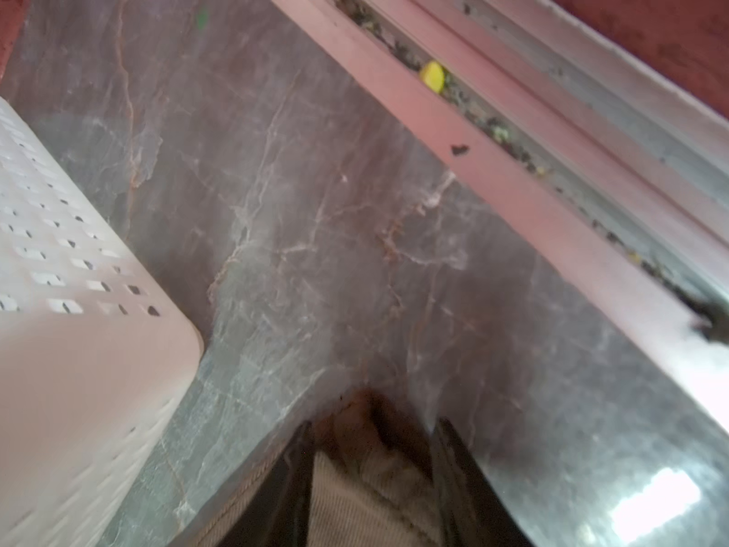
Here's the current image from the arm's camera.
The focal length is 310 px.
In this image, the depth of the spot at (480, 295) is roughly 9.2 cm.
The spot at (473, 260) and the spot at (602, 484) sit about 6.5 cm from each other.
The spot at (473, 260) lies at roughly 9.2 cm from the camera.
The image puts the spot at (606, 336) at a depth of 8.1 cm.
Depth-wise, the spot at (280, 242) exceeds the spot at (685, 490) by 4.0 cm.
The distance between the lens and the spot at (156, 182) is 13.9 cm.
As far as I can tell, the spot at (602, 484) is 8.3 cm from the camera.
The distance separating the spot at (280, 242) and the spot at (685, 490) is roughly 13.4 cm.
